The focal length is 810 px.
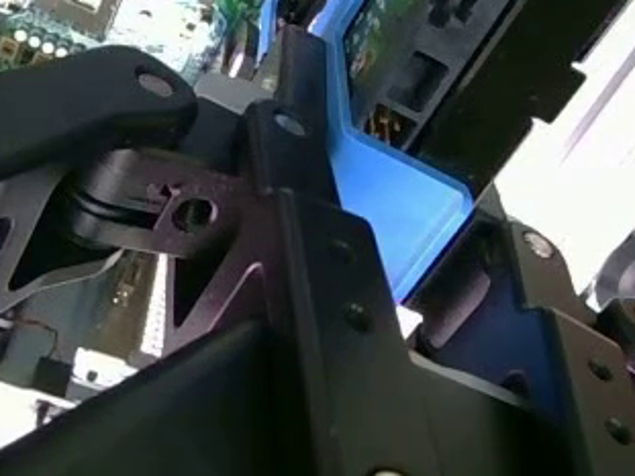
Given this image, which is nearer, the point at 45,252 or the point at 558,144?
the point at 45,252

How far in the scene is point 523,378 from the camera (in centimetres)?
10.2

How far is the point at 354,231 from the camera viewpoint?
3.73 inches

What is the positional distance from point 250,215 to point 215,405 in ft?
0.109

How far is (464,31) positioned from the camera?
122mm

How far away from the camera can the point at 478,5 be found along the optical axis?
12.0 centimetres

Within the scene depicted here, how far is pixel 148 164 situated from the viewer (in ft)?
0.356

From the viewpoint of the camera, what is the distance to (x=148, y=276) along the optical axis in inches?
18.05

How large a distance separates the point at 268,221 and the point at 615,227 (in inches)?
18.73

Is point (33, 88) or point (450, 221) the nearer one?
point (33, 88)

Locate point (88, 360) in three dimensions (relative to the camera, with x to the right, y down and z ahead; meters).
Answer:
(-0.111, 0.059, 0.397)

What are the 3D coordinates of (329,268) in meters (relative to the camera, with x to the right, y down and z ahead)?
(0.001, 0.003, 0.087)

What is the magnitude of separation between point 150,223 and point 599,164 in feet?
1.437

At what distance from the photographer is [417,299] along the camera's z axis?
0.136 m

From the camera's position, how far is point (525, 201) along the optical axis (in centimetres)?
51.0

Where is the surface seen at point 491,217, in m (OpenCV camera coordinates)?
(0.028, -0.004, 0.133)

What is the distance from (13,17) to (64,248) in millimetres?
347

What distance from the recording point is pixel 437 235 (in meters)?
0.131

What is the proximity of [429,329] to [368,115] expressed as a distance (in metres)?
0.036

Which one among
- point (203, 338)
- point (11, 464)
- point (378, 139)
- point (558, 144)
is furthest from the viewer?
point (558, 144)

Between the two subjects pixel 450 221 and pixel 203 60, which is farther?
pixel 203 60

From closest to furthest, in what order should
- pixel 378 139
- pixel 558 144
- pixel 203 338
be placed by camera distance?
1. pixel 203 338
2. pixel 378 139
3. pixel 558 144

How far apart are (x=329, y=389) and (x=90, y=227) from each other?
0.046 m
